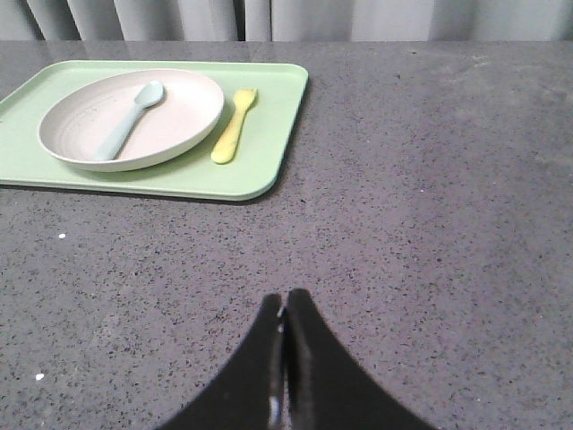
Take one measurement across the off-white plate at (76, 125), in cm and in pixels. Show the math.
Actual size ~ 19.0 cm
Edge pixels: (39, 139), (223, 102)
Size in the image = sqrt((223 - 39)**2 + (139 - 102)**2) = 188 px
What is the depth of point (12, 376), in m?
0.29
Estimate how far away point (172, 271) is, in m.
0.34
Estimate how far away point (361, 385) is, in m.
0.07
